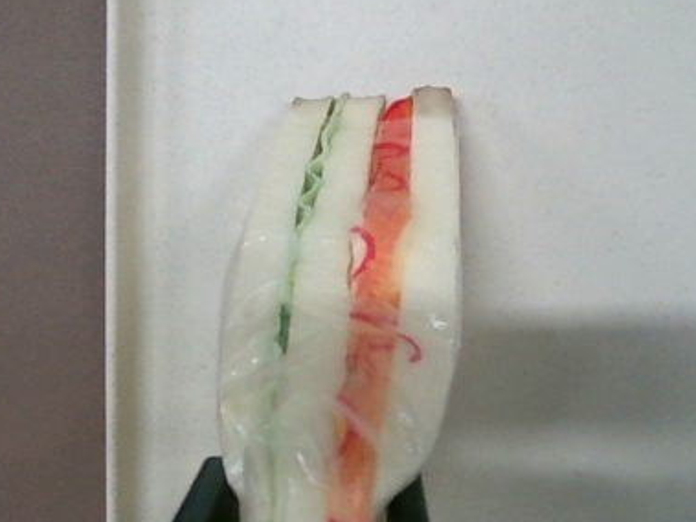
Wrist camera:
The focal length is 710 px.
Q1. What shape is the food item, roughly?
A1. A long wedge

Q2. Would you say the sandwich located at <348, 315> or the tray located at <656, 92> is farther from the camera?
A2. The tray.

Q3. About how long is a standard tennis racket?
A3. A standard adult tennis racket is about 27 inches, or 69 centimeters, long.

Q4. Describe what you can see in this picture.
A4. A sandwich in clear plastic wrap, with white bread and green and orange-red fillings, is at the bottom center, with dark gripper tips on either side of it. Behind it is a plain off-white surface with a shadow on the right. A brownish-gray strip runs down the left side.

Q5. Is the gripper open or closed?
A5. Partly open, around the food

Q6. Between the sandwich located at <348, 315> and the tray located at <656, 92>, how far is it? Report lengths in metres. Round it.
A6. 0.12 metres.

